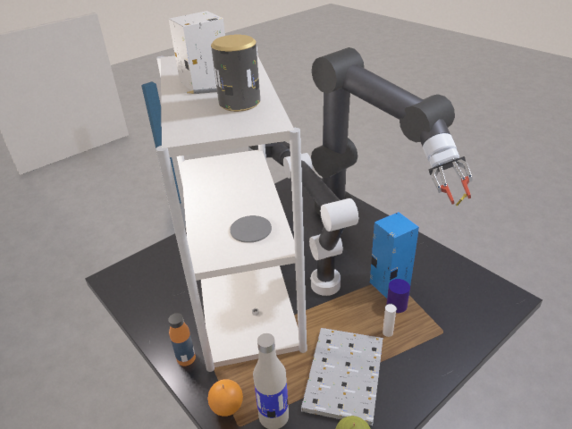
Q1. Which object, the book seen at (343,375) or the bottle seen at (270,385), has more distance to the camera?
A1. the book

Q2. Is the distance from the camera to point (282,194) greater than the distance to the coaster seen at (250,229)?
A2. yep

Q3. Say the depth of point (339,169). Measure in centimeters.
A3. approx. 139.5 centimetres

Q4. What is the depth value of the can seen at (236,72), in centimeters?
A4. approx. 80.0 centimetres

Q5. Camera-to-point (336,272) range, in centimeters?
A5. approx. 125.2 centimetres

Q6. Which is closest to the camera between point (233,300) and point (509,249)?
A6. point (233,300)

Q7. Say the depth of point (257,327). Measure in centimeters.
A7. approx. 114.0 centimetres

